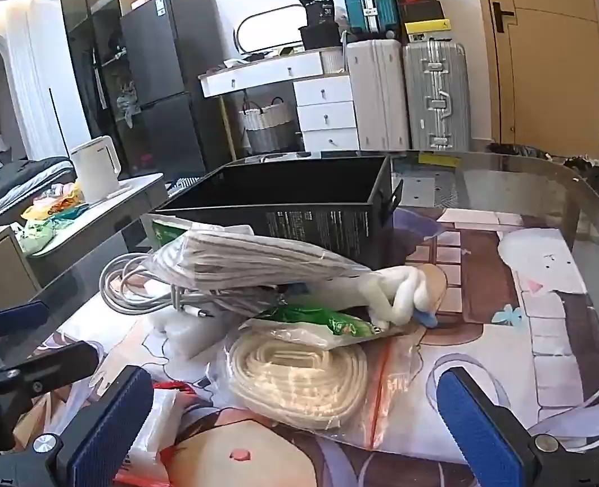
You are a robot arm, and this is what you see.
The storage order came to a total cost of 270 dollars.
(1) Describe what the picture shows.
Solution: A gripper's blue-padded fingers reach toward a table with a cartoon-print cover, holding bagged coiled cords, other packets and an open black box, with suitcases, a white dresser and a wooden door behind.
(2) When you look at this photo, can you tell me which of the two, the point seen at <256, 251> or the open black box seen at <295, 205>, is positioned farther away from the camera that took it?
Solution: The open black box.
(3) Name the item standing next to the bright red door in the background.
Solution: The door is not red but light brown wood, and a silver suitcase stands near it.
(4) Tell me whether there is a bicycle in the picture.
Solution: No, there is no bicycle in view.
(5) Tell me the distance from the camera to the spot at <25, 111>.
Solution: 2.535 m.
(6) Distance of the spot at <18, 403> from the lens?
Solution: 0.094 m.
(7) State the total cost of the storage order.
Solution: The storage order cost 270 dollars.
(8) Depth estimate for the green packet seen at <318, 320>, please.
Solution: 0.183 m.
